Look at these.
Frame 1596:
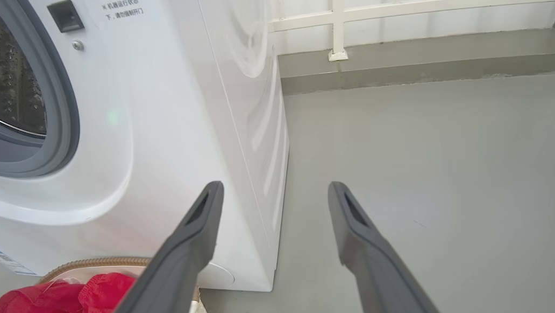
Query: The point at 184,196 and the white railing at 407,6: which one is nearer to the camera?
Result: It's the point at 184,196.
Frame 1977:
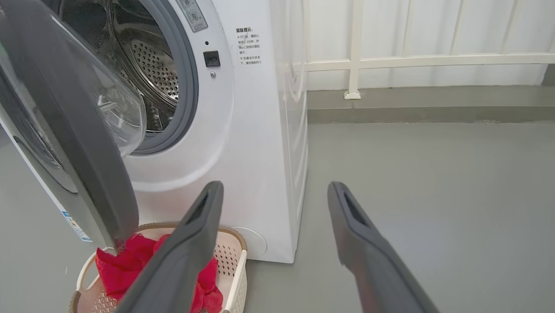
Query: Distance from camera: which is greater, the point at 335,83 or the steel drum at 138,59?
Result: The farther one is the point at 335,83.
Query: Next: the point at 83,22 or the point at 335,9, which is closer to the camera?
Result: The nearer one is the point at 83,22.
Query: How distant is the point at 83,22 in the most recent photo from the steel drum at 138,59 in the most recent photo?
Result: Just about 15.9cm.
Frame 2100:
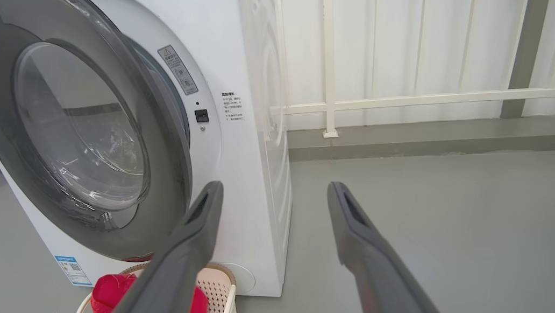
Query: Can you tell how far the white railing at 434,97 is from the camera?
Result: It's about 116.1cm away.
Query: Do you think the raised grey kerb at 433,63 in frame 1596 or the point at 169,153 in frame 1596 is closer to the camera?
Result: The point at 169,153 in frame 1596 is closest.
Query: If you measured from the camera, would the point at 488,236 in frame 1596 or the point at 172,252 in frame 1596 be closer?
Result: The point at 172,252 in frame 1596, by the look of it.
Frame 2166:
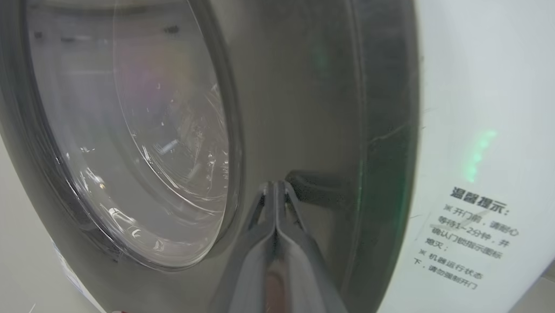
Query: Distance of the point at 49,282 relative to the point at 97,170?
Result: The distance is about 44.0cm.
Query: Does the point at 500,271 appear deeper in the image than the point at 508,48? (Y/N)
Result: Y
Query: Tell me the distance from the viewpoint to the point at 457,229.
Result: Its depth is about 11.4cm.
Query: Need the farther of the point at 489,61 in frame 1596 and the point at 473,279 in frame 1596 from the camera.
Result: the point at 489,61 in frame 1596
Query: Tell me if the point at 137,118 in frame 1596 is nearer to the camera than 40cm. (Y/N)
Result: Y
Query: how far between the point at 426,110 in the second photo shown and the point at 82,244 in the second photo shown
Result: roughly 124.7cm
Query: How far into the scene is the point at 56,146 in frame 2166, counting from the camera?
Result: About 29.6cm from the camera.
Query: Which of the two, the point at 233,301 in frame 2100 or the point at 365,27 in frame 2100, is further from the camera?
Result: The point at 365,27 in frame 2100, I'd say.
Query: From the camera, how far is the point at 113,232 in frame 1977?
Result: Somewhere near 23.7cm.
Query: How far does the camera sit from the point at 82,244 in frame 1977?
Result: 69.3cm from the camera.
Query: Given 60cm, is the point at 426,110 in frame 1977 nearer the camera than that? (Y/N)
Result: N
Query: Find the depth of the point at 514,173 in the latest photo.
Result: Roughly 9.5cm.
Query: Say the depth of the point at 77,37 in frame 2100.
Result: About 32.4cm.
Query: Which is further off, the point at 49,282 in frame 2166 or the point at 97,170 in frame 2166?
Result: It's the point at 49,282 in frame 2166.
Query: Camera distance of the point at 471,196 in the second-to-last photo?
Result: Depth: 87.3cm.
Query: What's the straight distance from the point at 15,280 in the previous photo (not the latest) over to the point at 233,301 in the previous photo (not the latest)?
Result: Just about 77.4cm.
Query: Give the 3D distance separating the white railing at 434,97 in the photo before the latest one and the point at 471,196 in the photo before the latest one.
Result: It's about 49.0cm.
